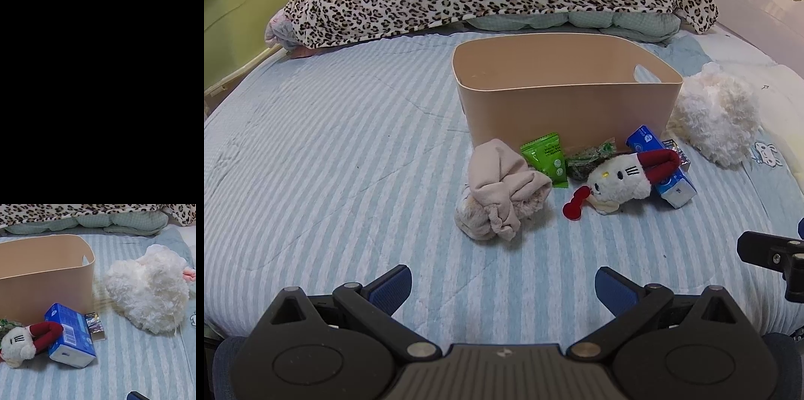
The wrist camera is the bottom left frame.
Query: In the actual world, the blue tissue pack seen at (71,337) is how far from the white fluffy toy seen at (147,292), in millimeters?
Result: Roughly 156 mm.
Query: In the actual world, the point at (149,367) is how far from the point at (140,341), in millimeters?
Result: Roughly 58 mm.
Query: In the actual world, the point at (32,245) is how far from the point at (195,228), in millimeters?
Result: Roughly 690 mm.
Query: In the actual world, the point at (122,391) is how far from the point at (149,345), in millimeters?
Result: Roughly 108 mm.
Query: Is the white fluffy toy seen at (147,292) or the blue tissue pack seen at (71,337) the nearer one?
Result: Closer: the blue tissue pack
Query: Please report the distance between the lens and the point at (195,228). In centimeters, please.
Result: About 79.1 cm from the camera.
